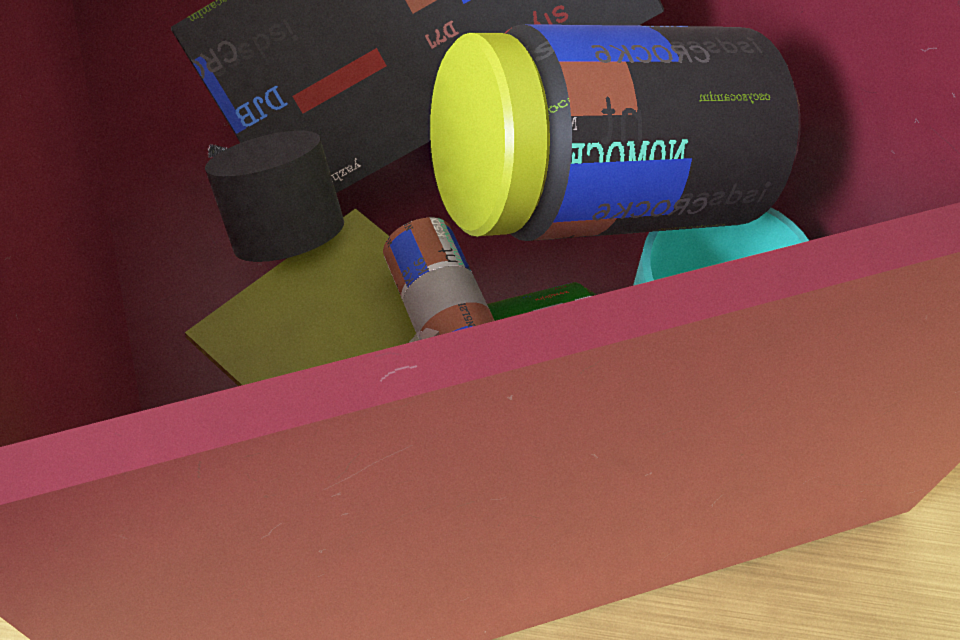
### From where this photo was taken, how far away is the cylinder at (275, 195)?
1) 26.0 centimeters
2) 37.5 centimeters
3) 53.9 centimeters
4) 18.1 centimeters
2)

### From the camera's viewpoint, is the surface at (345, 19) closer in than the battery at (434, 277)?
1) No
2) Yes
1)

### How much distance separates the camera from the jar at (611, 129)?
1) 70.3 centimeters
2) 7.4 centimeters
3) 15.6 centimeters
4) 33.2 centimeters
4)

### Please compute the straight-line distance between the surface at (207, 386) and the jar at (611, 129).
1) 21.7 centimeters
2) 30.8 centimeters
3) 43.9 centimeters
1)

